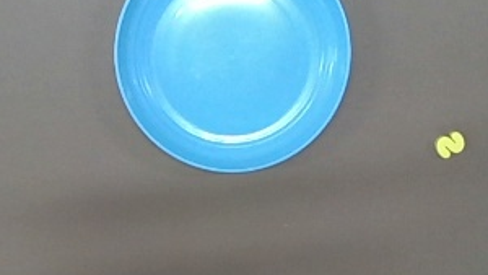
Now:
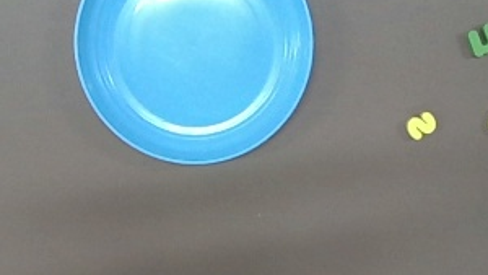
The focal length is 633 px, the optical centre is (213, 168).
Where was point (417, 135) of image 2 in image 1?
[445, 154]
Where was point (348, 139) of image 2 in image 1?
[378, 154]
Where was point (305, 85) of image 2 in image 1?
[340, 99]
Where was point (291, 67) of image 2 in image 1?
[327, 81]
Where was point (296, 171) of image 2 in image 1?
[325, 184]
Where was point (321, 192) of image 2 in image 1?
[348, 206]
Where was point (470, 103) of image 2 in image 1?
out of view
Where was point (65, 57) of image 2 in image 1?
[103, 60]
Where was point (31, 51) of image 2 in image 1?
[69, 52]
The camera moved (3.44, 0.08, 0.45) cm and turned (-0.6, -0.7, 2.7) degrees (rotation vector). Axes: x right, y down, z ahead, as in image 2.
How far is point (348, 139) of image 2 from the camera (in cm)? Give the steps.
In image 1: (378, 154)
Lens distortion: small
Corrected for the turn = (378, 154) rotated by (0.6, 0.7, -2.7) degrees = (385, 139)
Shift in x = 385 - 348 = 37 px
Pixels from centre = 385 - 213 = 172 px
Depth = (focal length * move right - pixels from centre * move ahead) / shift = (633 * 3.44 - 172 * 0.45) / 37 = (2177.52 - 77.4) / 37 = 2100.12 / 37 = 56.8 cm
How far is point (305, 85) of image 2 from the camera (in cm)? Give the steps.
In image 1: (340, 99)
Lens distortion: small
Corrected for the turn = (340, 99) rotated by (0.6, 0.7, -2.7) degrees = (345, 86)
Shift in x = 345 - 305 = 40 px
Pixels from centre = 345 - 213 = 132 px
Depth = (focal length * move right - pixels from centre * move ahead) / shift = (633 * 3.44 - 132 * 0.45) / 40 = (2177.52 - 59.4) / 40 = 2118.12 / 40 = 53.0 cm
